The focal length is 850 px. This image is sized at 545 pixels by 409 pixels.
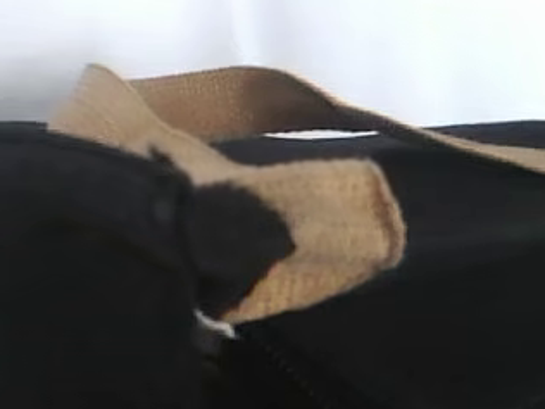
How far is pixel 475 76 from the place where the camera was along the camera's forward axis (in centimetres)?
54.1

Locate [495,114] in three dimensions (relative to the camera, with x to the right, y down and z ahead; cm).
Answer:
(13.7, -5.5, 55.3)

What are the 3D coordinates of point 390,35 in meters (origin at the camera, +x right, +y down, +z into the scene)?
(0.064, -0.093, 0.487)

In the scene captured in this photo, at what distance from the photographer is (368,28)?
0.475 meters

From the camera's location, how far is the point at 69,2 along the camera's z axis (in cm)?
34.3

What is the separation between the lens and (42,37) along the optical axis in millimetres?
332

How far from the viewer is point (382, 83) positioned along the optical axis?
478mm

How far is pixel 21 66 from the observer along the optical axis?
0.324 m

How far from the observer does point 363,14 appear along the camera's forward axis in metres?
0.472

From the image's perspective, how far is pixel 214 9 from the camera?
397mm

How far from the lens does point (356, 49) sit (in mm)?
465
